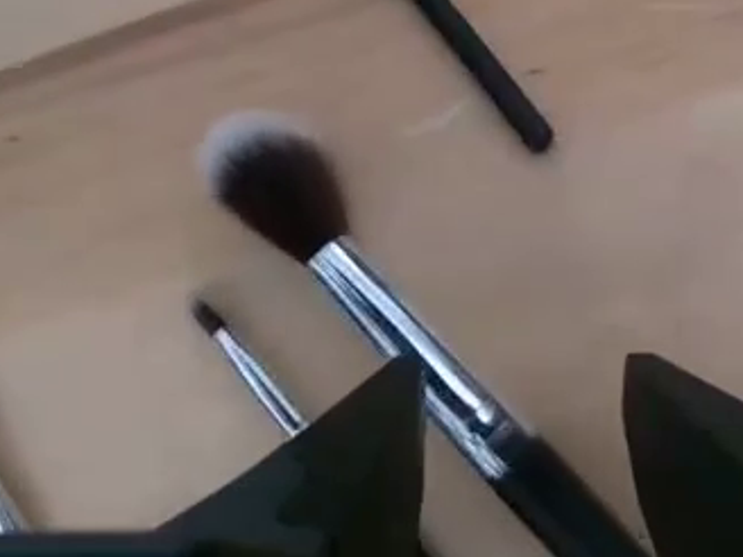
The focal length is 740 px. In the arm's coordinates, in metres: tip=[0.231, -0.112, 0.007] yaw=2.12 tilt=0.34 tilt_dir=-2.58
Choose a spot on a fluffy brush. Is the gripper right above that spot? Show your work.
Fluffy brush: at (390, 313)
Where the gripper would land: (524, 377)
Offset right in the picture ≈ -0.022 m
Offset up in the picture ≈ 0.010 m
Picture right, in the arm's axes = (cos(yaw), sin(yaw)) = (cos(2.12), sin(2.12)) = (-0.522, 0.853)
Picture up, in the arm's axes = (-sin(yaw), cos(yaw)) = (-0.853, -0.522)
Move = offset right · picture right + offset up · picture up = -0.022 · (-0.522, 0.853) + 0.010 · (-0.853, -0.522) = (0.003, -0.024) m
Goal = tip + move = (0.231, -0.112) + (0.003, -0.024) = (0.234, -0.136) m
Length of the move = √(0.003² + (-0.024)²) = 0.024 m
Lined up (within 0.02 m)? 0.024 ≥ 0.02, so no
